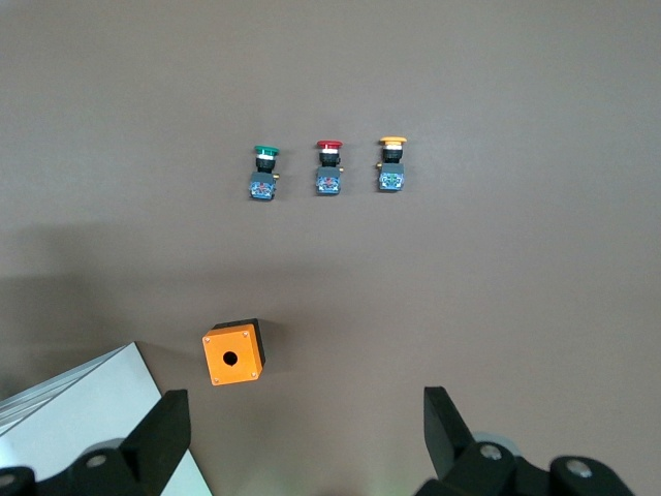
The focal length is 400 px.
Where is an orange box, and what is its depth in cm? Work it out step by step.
Position in the image: (232, 345)
Edge pixels: (206, 357), (263, 347)
Apparent size = √((263 − 206)² + (357 − 347)²) = 58 px
Actual size ≈ 8.6 cm
Distance = focal length × actual size ÷ apparent size = 400 × 8.6 ÷ 58 = 59.3 cm
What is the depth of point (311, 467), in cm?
68.3
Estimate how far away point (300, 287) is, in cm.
64.1
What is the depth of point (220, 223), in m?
0.63
